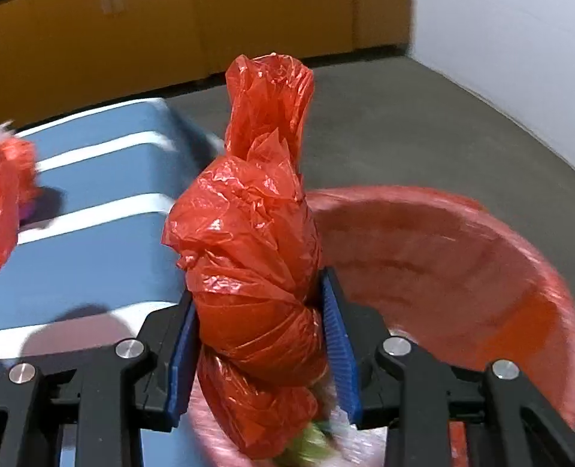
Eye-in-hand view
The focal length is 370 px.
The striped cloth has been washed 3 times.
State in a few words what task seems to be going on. Putting rubbish in a bin
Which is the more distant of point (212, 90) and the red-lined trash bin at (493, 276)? point (212, 90)
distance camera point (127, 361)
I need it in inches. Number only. 2.8
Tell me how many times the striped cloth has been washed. The striped cloth has been washed 3 times.
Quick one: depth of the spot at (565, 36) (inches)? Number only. 35.2
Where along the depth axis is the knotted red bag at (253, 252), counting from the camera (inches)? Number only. 3.9
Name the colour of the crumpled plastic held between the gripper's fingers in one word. Red
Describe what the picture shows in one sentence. A black and blue gripper holds a crumpled red plastic bundle near a red-lined container, beside a blue and white striped cloth.
